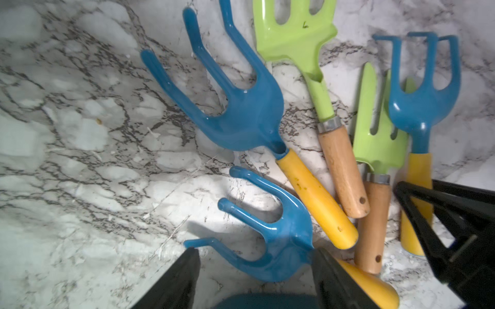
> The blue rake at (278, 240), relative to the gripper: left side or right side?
Right.
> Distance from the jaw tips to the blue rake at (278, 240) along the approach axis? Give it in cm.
3.9 centimeters.
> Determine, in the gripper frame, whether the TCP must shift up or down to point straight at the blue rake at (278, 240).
Down.
